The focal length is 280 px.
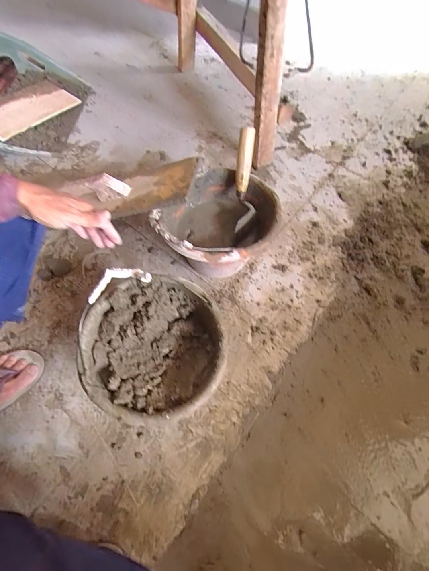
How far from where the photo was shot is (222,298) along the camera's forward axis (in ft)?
2.28

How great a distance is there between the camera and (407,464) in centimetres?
53.7

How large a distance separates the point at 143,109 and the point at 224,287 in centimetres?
71.6

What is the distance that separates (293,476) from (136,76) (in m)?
1.34

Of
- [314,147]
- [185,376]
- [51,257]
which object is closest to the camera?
[185,376]

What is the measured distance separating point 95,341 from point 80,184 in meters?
0.36

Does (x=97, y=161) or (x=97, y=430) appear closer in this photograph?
(x=97, y=430)

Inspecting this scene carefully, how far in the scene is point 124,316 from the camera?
0.50 metres

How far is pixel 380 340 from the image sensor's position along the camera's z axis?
654 millimetres

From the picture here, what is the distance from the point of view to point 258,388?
23.64 inches

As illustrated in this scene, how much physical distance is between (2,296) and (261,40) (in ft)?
2.25

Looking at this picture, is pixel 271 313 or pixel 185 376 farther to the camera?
pixel 271 313

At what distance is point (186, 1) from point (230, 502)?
4.182 feet

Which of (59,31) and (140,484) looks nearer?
(140,484)

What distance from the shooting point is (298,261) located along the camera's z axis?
0.75 m

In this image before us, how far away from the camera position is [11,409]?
56.9 centimetres

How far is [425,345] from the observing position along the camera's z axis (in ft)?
2.14

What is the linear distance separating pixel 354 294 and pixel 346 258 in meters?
0.10

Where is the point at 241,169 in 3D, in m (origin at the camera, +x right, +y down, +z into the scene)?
(0.058, -0.253, 0.608)

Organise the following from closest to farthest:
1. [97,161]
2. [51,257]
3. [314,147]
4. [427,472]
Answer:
[427,472] < [51,257] < [97,161] < [314,147]

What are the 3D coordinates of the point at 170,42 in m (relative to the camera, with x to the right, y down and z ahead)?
(-0.167, -0.914, 1.050)

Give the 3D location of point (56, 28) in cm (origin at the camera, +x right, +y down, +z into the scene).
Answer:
(-62.7, -102.1, 110.9)

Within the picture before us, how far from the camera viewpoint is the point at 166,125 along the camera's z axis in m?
0.92
